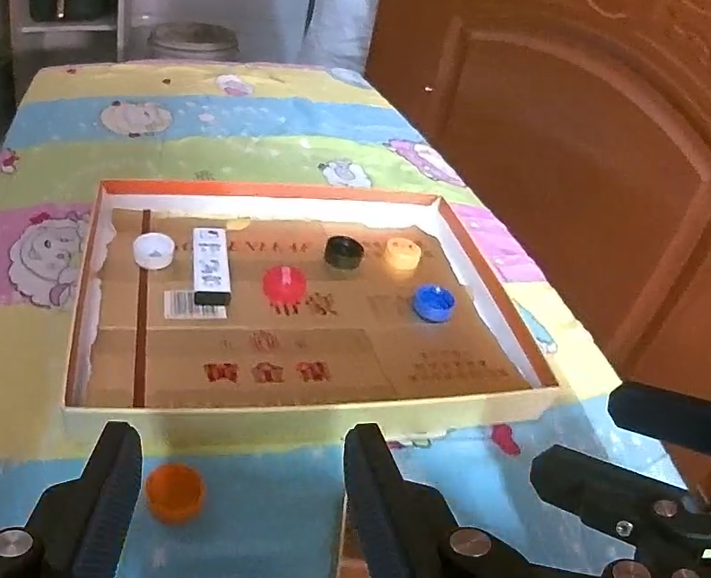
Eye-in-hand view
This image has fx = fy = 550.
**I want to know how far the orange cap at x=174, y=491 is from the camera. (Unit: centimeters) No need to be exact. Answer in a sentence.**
The estimated depth of the orange cap at x=174, y=491 from the camera is 25 centimeters.

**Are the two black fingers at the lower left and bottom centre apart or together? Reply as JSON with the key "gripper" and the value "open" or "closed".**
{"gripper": "open"}

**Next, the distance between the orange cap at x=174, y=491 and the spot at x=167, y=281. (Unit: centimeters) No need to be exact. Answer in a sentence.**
The spot at x=167, y=281 lies at a distance from the orange cap at x=174, y=491 of about 17 centimeters.

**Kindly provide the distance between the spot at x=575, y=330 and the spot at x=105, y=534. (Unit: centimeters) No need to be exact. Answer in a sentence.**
A straight line from the spot at x=575, y=330 to the spot at x=105, y=534 would be 44 centimeters long.

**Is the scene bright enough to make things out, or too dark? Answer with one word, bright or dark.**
Bright

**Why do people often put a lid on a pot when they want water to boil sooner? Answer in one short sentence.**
The lid traps heat and steam, so the water warms up faster.

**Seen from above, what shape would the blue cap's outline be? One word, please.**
Round

